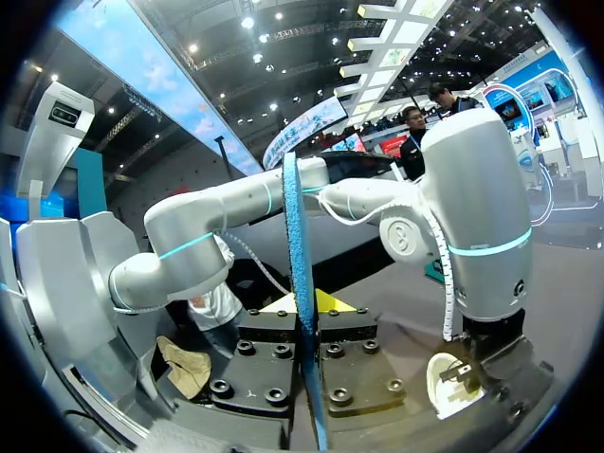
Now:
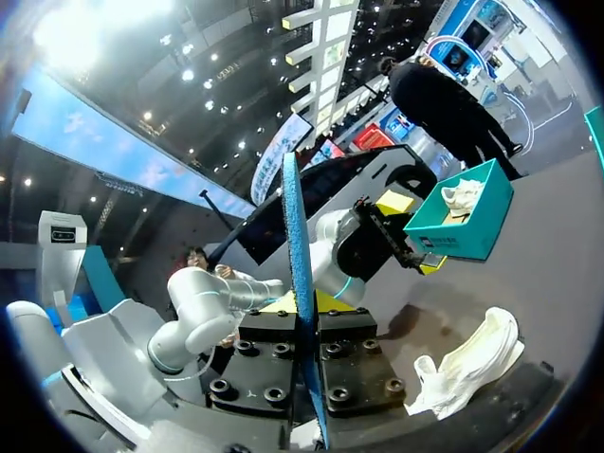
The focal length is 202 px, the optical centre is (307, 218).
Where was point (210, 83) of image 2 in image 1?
[266, 38]
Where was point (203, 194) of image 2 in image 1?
[218, 140]
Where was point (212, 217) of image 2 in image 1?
[219, 165]
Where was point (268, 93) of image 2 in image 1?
[318, 68]
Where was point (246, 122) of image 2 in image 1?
[285, 87]
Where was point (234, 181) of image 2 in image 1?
[253, 138]
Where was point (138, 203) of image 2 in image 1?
[154, 127]
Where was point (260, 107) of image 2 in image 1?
[304, 79]
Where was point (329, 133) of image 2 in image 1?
[360, 128]
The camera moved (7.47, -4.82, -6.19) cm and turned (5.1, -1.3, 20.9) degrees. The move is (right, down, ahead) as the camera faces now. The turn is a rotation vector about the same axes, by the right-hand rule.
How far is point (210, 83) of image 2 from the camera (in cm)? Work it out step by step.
Same point in image 1: (266, 38)
Lens distortion: too large to triangulate
Depth ≈ 393.9 cm
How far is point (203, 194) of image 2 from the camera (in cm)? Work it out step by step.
Same point in image 1: (218, 140)
Lens distortion: too large to triangulate
Depth ≈ 586.2 cm
